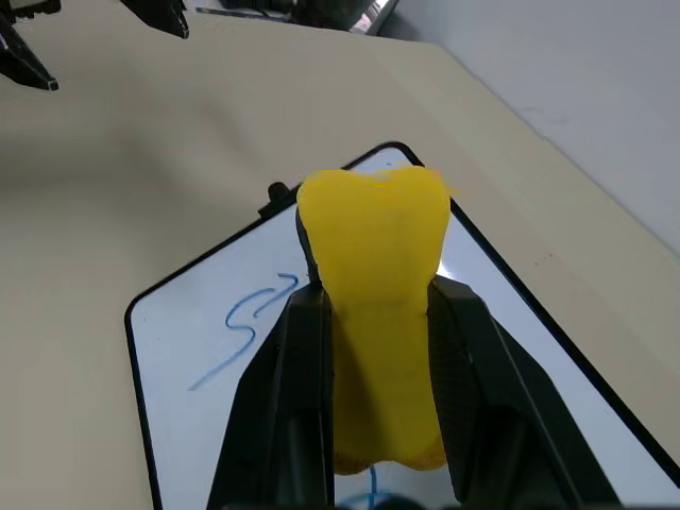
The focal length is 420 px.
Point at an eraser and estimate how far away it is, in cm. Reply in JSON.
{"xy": [375, 287], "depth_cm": 9.4}
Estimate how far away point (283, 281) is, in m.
0.233
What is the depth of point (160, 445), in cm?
21.6
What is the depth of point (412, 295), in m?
0.094
